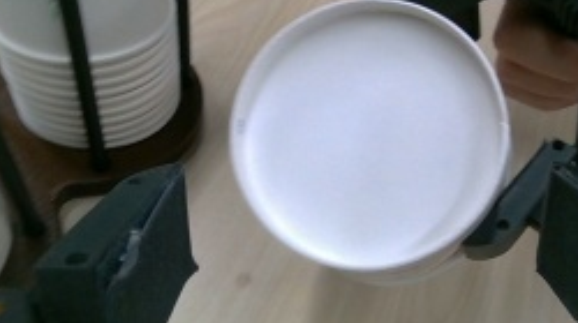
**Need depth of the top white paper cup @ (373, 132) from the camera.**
Around 99 millimeters

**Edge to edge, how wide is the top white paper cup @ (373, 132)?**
Around 54 millimeters

